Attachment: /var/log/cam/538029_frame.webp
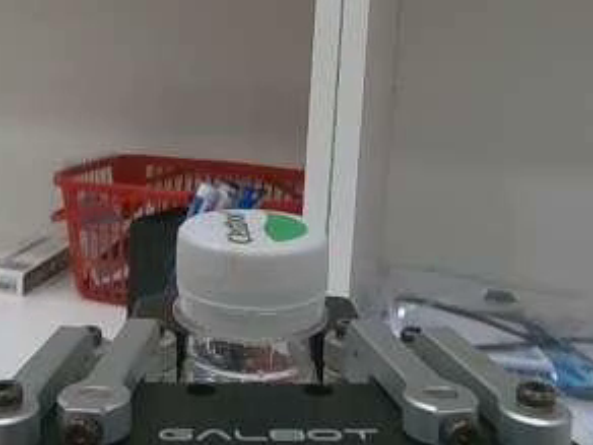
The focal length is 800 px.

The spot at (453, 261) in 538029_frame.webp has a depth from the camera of 32 in.
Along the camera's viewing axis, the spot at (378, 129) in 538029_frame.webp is 27 in out.
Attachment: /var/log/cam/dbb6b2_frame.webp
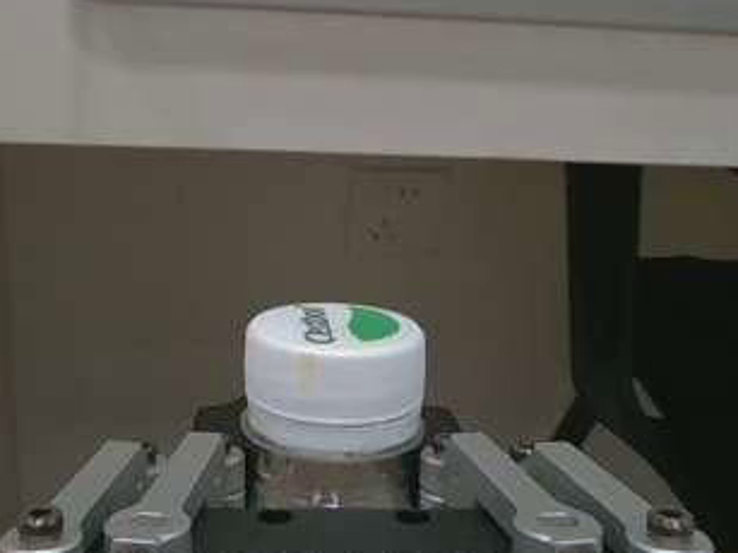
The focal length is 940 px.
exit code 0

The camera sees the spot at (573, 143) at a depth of 12 in.
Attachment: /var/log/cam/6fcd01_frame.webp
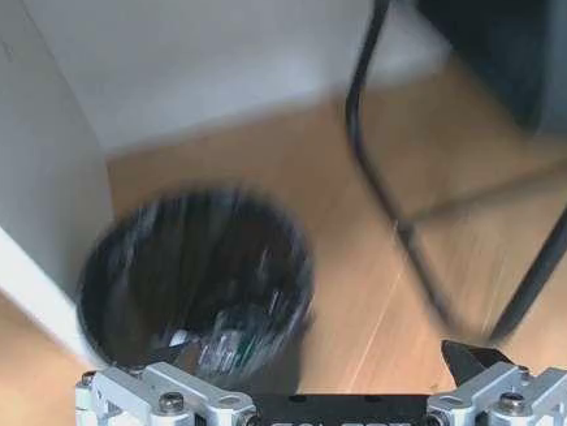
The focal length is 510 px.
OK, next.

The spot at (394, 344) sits 29 in from the camera.
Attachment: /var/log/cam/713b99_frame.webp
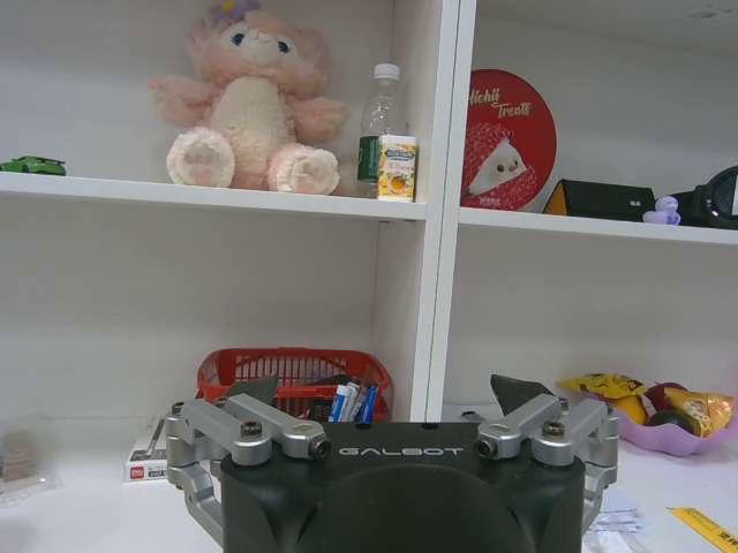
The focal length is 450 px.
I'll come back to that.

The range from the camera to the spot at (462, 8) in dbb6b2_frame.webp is 11 in.
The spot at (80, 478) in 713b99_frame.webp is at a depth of 21 in.
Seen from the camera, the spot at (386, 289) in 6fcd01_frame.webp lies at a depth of 31 in.
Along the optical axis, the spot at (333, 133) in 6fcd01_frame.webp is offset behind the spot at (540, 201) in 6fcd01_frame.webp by 5 in.
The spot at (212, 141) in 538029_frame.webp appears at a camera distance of 33 in.
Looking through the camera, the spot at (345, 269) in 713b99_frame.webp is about 29 in away.
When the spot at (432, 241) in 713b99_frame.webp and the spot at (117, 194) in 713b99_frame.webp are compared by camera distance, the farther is the spot at (432, 241) in 713b99_frame.webp.
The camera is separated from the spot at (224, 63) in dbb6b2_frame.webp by 11 in.
